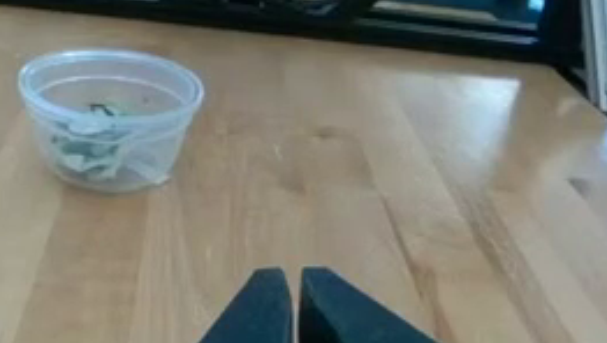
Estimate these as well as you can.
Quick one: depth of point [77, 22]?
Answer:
663 mm
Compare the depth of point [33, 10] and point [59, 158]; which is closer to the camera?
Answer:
point [59, 158]
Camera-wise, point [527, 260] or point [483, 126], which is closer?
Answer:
point [527, 260]
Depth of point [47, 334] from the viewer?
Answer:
306 mm
